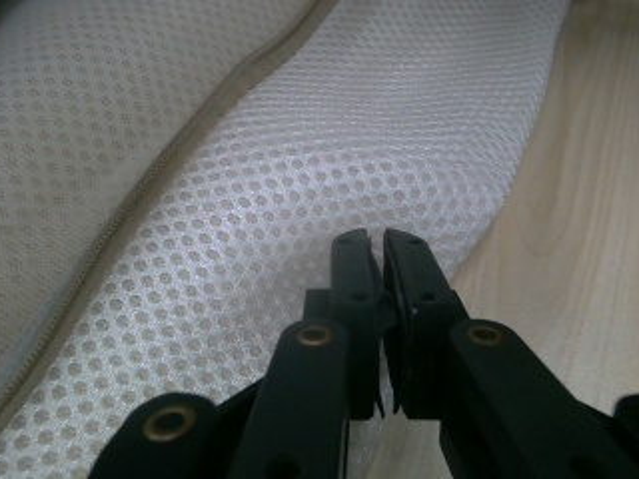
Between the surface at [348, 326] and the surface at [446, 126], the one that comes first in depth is the surface at [348, 326].
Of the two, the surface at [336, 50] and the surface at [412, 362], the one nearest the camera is the surface at [412, 362].
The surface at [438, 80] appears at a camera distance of 152 millimeters.
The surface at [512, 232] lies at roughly 129 millimeters from the camera.
